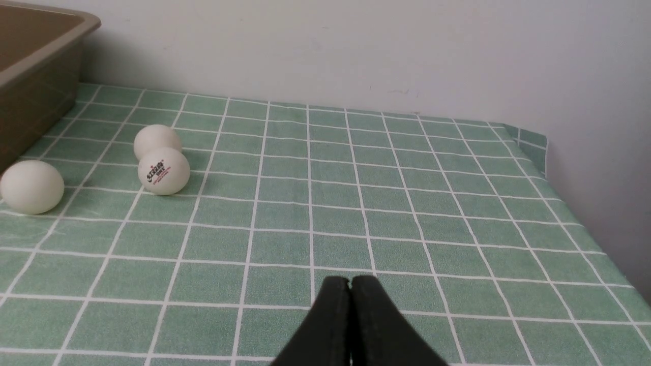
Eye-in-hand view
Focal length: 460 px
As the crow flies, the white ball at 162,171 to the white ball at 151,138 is 5.4 centimeters.
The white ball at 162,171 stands 3.5 centimeters high.
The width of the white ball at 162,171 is 3.9 centimeters.
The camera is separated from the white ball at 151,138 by 40.5 centimeters.
